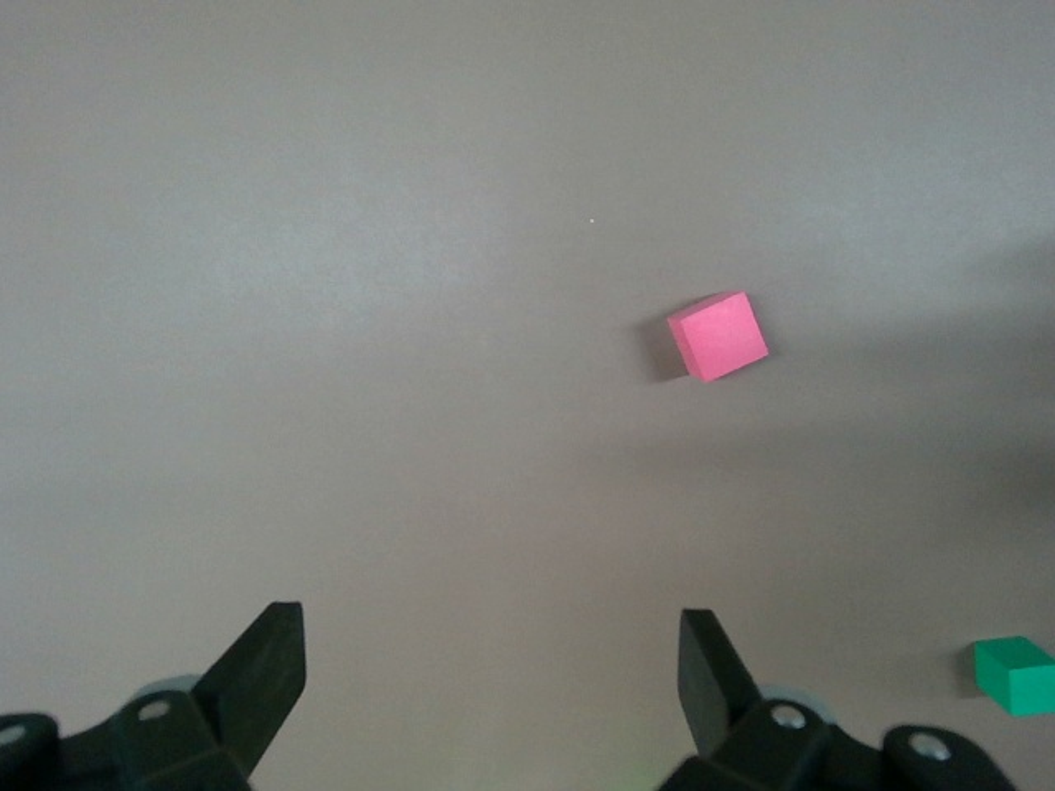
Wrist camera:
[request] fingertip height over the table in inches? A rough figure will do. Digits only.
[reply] 18
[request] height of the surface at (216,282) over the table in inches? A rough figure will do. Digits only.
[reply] 0
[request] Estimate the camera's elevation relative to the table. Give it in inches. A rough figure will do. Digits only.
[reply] 24
